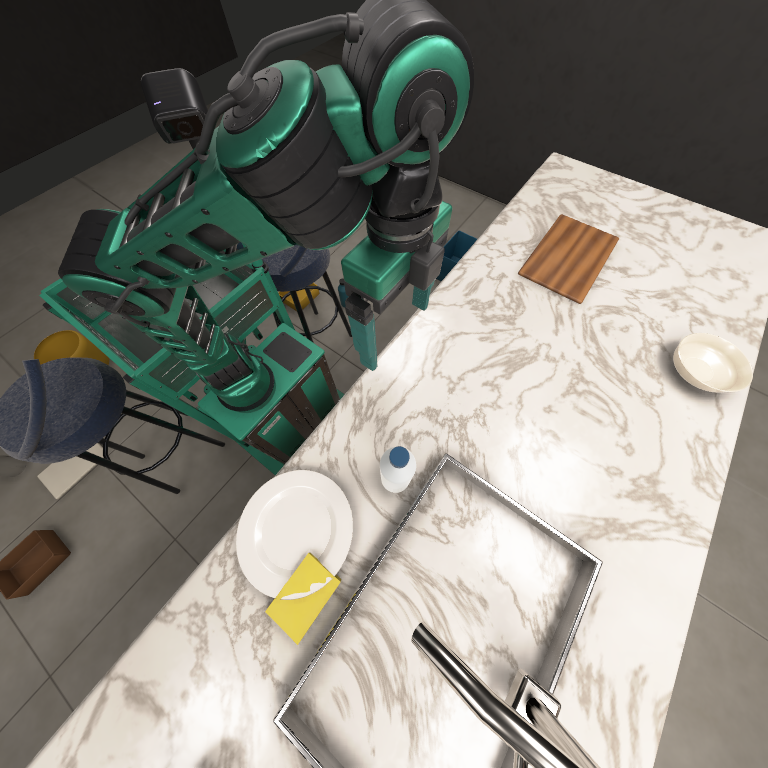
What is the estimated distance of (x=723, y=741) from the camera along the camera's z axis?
119.4 cm

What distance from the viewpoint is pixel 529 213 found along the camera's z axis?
1.141 m

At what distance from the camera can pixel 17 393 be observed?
1.023 metres

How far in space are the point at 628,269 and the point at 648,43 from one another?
152.3 centimetres

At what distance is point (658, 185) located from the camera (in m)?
1.896

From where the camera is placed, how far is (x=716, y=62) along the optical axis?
4.771 ft

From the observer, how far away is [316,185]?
0.195m

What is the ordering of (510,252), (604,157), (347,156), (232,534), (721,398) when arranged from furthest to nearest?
(604,157) → (510,252) → (721,398) → (232,534) → (347,156)

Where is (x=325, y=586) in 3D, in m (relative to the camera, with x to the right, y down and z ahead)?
(-0.122, 0.421, 0.627)

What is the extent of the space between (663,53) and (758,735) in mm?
3084

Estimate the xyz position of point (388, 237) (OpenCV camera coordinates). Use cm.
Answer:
(0.4, -13.0, 26.9)

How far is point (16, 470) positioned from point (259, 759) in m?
2.077

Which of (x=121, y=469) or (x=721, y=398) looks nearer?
(x=721, y=398)

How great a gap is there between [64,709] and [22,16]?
188.71 inches

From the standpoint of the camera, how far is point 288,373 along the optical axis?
1024mm

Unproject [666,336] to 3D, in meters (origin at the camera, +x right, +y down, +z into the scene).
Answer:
(0.847, -0.142, 0.905)

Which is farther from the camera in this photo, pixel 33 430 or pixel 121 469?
pixel 121 469

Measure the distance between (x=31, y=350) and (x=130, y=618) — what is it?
1834 millimetres

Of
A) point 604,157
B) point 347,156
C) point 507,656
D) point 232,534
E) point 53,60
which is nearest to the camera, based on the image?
point 347,156

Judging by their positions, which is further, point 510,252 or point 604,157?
point 604,157

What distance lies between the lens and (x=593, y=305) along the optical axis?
0.956 metres

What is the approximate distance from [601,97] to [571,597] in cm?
255.9

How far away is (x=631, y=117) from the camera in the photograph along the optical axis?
175.2 centimetres
